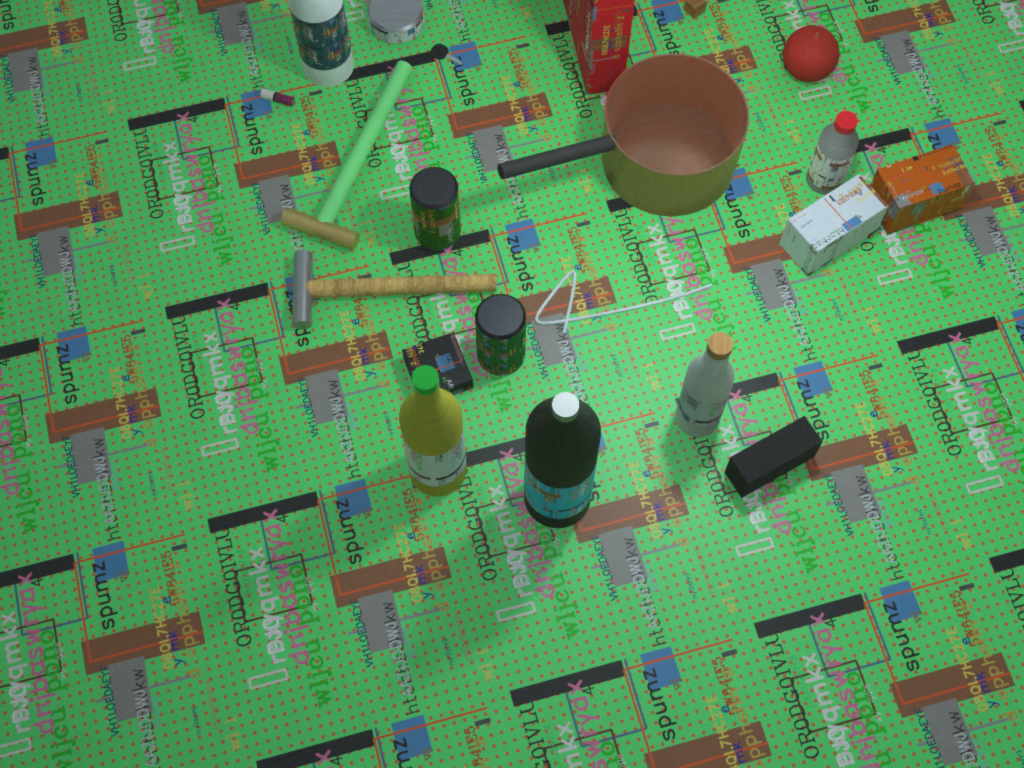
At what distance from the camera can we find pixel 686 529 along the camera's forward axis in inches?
72.84

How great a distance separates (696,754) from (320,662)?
47.7 cm

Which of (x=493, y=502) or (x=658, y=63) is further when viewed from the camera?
(x=658, y=63)

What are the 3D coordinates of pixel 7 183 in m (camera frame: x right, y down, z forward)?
(-0.727, -0.289, 2.057)

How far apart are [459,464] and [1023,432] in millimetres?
756

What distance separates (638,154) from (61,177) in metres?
0.835

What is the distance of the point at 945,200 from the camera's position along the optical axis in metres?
1.990

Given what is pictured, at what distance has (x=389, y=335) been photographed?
1.961m

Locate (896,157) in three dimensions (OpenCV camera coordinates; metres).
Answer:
(0.559, -0.329, 2.075)

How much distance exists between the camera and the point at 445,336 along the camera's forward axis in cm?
192.8

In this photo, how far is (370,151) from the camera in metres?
2.079

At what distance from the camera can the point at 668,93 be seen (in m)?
2.088

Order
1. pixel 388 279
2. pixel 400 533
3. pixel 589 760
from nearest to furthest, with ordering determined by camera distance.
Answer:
pixel 589 760 < pixel 400 533 < pixel 388 279

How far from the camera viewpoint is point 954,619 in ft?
5.915

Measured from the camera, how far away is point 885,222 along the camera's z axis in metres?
2.014

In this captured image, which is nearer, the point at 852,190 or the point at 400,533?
the point at 400,533

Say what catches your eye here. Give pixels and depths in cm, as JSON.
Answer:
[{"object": "bottle", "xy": [706, 388], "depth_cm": 176.5}, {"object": "box", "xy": [922, 188], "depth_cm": 197.0}]

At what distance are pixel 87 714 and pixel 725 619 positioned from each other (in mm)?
800
